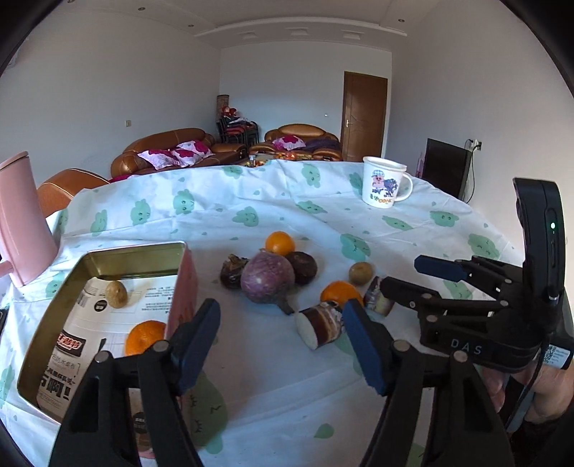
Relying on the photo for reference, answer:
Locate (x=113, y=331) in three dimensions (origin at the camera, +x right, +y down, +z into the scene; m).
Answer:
(-0.164, 0.083, 0.156)

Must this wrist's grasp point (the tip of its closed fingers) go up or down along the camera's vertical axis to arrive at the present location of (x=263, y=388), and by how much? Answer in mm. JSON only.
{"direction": "down", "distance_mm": 69}

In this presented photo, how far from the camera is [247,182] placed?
430 mm

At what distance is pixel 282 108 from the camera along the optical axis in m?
3.748

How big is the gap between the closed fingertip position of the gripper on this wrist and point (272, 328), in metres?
0.066

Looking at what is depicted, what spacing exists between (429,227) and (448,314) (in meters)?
0.324

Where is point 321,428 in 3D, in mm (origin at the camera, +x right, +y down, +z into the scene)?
(27, 123, 108)

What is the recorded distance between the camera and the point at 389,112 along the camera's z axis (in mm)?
3364

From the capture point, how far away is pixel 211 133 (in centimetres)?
388.6

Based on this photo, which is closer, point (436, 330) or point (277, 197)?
point (436, 330)

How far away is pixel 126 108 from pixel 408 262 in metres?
3.206

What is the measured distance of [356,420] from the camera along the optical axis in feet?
0.363

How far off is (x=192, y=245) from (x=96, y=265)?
0.141 meters

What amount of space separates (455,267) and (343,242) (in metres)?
0.161

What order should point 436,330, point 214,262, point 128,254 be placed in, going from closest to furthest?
point 436,330 → point 128,254 → point 214,262

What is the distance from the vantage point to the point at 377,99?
3280 mm

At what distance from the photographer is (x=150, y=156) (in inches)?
79.69

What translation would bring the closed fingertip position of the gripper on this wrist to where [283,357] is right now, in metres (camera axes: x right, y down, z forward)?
(0.002, 0.054, 0.029)

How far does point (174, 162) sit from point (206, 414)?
2600 millimetres

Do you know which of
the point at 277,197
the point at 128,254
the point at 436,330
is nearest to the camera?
the point at 436,330

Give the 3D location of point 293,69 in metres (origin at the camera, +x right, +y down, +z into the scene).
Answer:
(0.258, -3.460, 3.283)

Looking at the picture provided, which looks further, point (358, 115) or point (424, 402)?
point (358, 115)

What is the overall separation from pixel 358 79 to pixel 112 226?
4.633m

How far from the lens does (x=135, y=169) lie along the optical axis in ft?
6.323

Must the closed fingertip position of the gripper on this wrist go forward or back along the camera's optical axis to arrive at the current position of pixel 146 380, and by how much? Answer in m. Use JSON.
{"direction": "back", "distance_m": 0.079}

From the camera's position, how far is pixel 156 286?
0.708 ft

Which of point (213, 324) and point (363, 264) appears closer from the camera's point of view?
point (213, 324)
